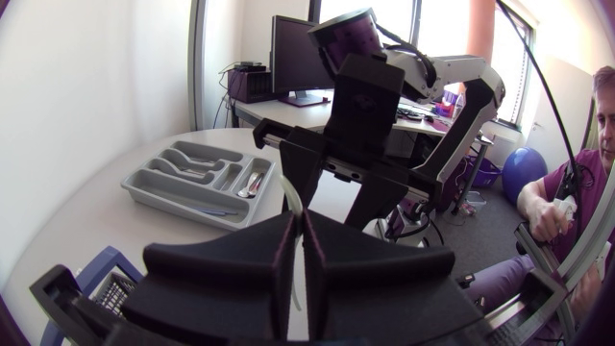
1. Which one's further back, the surface at (x=277, y=68) or the surface at (x=346, y=47)?
the surface at (x=277, y=68)
2. Which one's further back, the surface at (x=283, y=58) or the surface at (x=191, y=143)?
the surface at (x=283, y=58)
3. Which one's further back, the surface at (x=389, y=204) or the surface at (x=425, y=224)?
the surface at (x=425, y=224)
